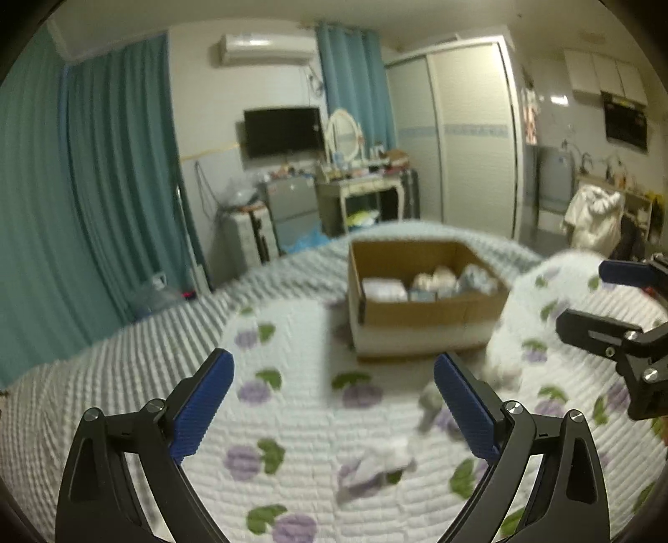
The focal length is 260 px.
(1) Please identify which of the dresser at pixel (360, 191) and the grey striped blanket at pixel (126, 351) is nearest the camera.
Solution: That's the grey striped blanket.
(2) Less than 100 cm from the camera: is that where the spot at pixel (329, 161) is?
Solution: Nope.
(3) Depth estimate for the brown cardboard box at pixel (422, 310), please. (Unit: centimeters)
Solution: I'd estimate 29 cm.
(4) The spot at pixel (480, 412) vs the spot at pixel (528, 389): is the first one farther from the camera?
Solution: Nope.
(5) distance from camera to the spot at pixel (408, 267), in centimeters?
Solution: I'd say 46 cm.
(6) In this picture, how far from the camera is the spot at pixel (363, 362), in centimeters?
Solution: Roughly 34 cm from the viewpoint.
